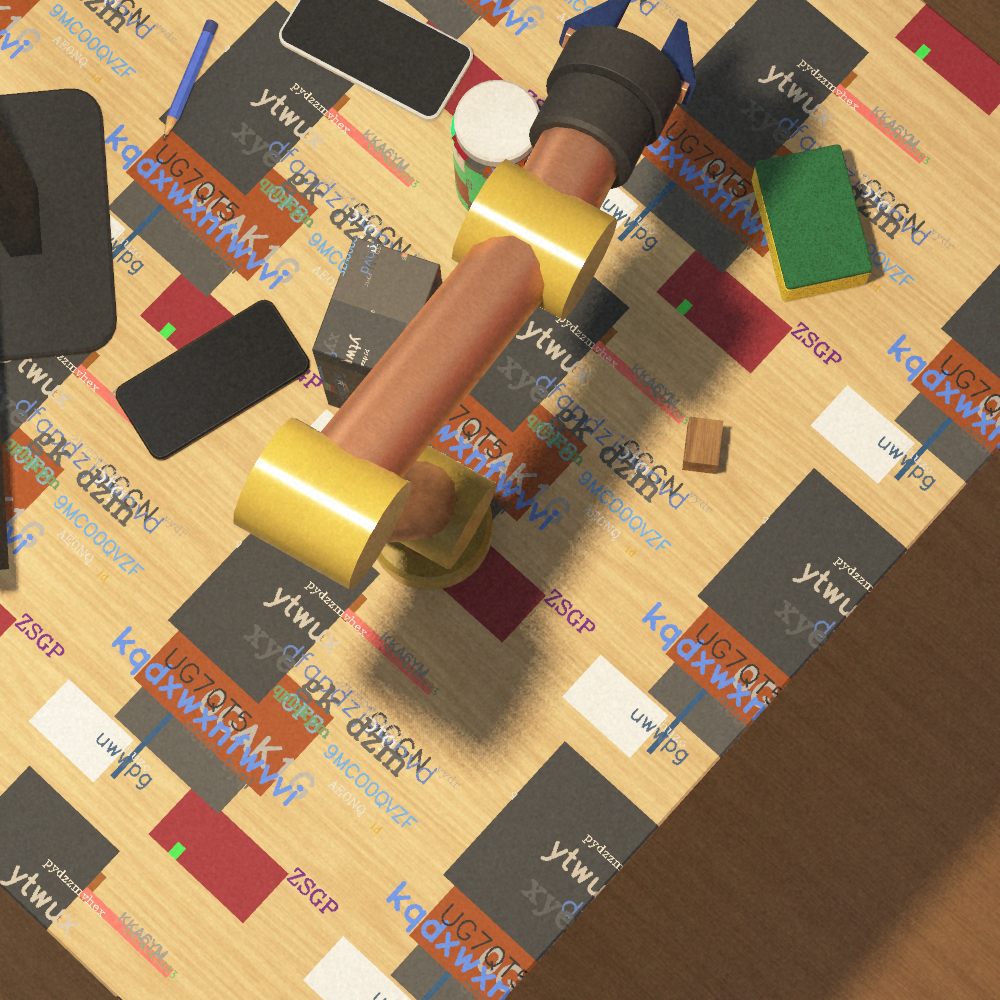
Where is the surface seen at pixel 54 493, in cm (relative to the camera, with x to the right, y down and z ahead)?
(-34.8, -0.5, 205.8)

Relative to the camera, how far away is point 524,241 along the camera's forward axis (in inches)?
64.56

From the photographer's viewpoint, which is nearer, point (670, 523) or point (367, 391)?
point (367, 391)

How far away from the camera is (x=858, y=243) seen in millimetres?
2053

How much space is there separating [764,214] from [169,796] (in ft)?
2.124

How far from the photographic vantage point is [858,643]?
2.957m

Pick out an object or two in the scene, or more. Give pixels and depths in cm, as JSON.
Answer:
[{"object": "block", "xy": [702, 445], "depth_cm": 203.0}, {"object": "sponge", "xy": [811, 222], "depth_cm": 205.7}]

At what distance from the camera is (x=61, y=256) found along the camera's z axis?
2.088m

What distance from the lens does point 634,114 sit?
169.0 cm

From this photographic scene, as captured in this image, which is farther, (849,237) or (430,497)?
(849,237)

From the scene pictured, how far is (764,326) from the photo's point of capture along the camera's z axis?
81.91 inches

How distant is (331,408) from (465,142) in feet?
0.809

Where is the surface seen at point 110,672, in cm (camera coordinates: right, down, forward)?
(-29.9, 13.3, 202.8)

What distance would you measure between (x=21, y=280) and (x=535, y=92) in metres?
0.437

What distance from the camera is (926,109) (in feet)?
6.946

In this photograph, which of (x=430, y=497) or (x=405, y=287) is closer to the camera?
(x=430, y=497)

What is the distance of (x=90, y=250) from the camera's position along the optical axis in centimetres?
208.9

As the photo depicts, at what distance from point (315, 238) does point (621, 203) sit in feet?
0.805
